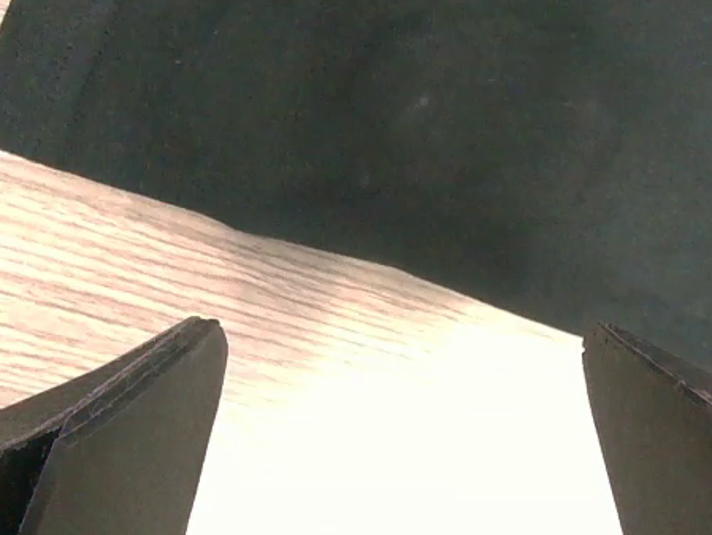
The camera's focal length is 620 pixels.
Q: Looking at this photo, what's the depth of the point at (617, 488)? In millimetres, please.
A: 123 millimetres.
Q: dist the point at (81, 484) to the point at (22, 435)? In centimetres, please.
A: 1.2 centimetres.
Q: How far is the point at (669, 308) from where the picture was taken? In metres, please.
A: 0.183 metres.
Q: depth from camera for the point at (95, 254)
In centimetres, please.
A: 16.8 centimetres.
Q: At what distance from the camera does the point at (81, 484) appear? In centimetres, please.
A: 8.9 centimetres.
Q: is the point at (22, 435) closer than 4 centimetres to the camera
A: No.
